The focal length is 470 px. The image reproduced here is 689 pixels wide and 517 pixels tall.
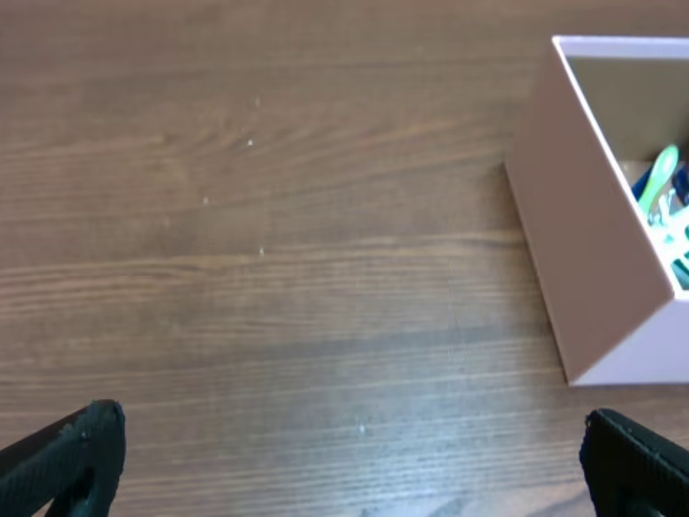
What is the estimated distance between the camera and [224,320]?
0.28 meters

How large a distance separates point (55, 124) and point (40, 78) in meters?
0.07

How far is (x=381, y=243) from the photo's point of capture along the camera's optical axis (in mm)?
320

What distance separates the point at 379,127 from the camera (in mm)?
391

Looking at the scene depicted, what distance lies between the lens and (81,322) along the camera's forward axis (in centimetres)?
28.2

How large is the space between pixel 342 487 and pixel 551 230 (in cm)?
19.2

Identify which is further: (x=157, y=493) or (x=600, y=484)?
(x=157, y=493)

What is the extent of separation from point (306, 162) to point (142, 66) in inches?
7.89

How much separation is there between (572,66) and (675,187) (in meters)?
0.14

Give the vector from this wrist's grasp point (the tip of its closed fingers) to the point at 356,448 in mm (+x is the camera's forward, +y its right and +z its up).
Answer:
(147, 5, -65)

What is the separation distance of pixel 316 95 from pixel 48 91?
233mm

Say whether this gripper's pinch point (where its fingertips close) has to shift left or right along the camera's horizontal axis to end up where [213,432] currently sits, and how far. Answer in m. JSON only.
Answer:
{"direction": "left", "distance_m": 0.071}

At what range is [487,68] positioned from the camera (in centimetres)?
44.3

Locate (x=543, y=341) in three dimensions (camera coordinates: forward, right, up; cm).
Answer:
(27.9, 12.1, -5.0)

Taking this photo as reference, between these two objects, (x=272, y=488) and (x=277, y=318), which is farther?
(x=277, y=318)

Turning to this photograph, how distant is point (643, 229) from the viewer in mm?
196

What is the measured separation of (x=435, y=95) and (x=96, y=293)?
31.6 centimetres

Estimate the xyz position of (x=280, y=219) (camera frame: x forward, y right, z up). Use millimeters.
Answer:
(330, -45, 28)

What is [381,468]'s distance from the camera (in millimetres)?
236

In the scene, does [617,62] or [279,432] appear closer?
[279,432]

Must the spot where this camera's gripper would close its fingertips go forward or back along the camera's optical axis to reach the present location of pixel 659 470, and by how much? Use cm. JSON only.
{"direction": "back", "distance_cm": 2.5}

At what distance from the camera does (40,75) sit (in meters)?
0.42

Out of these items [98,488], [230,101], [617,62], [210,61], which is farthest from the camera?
[210,61]

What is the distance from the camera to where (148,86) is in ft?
1.36

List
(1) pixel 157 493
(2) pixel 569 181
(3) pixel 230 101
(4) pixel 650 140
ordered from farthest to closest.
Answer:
(3) pixel 230 101
(4) pixel 650 140
(2) pixel 569 181
(1) pixel 157 493

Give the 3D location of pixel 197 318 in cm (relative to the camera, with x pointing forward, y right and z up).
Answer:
(28.5, -8.9, -3.6)

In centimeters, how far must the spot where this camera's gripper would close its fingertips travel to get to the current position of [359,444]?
16.1
